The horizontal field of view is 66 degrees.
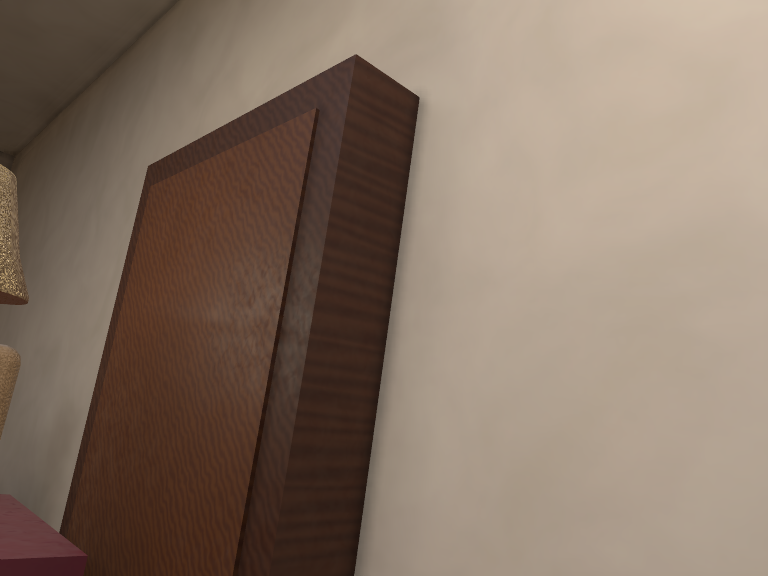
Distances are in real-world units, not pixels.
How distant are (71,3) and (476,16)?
2.735 meters

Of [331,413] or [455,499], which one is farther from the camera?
[331,413]

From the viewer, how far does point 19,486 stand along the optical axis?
2854 millimetres

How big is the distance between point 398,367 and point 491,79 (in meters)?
0.626

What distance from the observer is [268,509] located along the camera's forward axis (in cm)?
108.3

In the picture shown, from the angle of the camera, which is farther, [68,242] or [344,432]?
[68,242]

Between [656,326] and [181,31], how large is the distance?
2699mm

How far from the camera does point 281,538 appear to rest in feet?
3.463

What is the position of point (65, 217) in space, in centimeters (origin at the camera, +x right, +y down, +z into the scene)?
(-188.8, -41.8, 352.8)

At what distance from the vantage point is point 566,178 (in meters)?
1.039

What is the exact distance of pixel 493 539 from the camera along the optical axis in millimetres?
964

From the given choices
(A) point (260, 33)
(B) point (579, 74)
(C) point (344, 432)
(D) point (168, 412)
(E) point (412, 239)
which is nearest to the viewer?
(B) point (579, 74)

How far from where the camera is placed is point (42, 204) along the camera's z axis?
4081 millimetres

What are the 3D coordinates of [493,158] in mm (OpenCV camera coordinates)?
(216, -256, 1175)

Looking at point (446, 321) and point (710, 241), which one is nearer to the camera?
point (710, 241)

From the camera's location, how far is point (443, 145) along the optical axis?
1290 mm

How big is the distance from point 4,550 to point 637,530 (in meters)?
1.162

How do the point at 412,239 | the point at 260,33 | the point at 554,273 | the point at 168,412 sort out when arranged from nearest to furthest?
the point at 554,273 < the point at 412,239 < the point at 168,412 < the point at 260,33

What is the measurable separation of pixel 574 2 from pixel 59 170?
12.486 ft

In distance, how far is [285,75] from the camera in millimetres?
1920

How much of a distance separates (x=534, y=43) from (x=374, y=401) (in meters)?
0.785

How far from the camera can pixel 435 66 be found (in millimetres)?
1378

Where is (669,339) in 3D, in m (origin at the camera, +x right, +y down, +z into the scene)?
(0.405, 0.073, 0.844)
